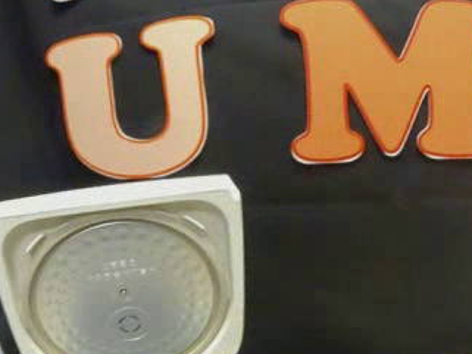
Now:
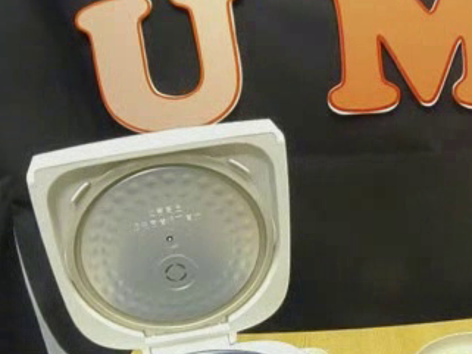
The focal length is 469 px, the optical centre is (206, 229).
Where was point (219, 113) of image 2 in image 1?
[183, 160]
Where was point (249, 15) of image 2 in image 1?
[217, 59]
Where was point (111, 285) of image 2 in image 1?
[65, 334]
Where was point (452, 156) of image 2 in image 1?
[413, 205]
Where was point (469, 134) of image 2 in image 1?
[432, 183]
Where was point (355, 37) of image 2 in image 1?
[321, 85]
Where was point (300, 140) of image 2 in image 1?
[261, 189]
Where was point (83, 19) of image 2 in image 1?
[53, 56]
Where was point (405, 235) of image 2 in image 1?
[363, 283]
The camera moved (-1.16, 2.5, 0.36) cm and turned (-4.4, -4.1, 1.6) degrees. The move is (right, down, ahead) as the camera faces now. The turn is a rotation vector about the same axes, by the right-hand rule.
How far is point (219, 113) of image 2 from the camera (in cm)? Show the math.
In image 1: (183, 160)
Lens distortion: too large to triangulate
Estimated depth: about 79.3 cm
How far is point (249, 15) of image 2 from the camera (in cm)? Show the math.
In image 1: (217, 59)
Lens distortion: too large to triangulate
Estimated depth: about 70.3 cm
